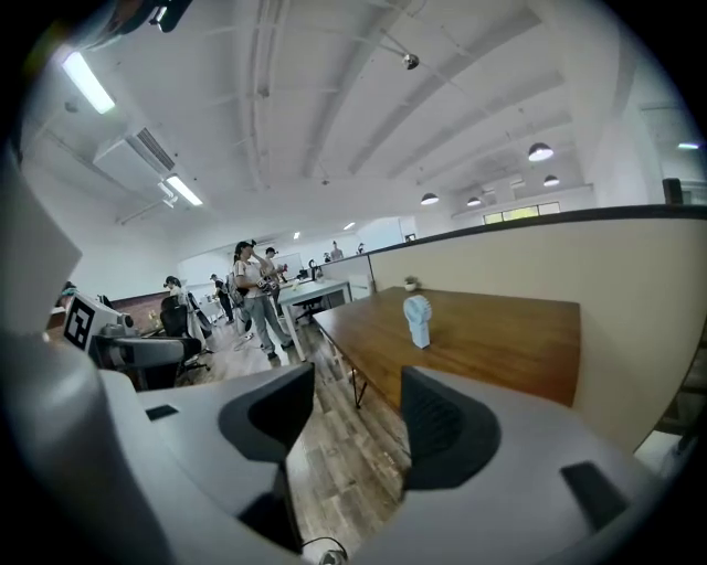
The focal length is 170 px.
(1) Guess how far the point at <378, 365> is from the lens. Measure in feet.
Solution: 1.2
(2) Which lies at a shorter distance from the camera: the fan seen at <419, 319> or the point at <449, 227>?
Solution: fan seen at <419, 319>
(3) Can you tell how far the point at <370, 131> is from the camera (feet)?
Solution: 9.3
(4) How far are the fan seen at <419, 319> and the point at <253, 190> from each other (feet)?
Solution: 16.0
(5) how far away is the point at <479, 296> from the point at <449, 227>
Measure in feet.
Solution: 21.1
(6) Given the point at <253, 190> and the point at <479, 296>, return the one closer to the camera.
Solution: point at <479, 296>
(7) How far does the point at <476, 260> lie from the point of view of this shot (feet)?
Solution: 2.0
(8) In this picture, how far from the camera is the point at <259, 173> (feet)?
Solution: 9.6
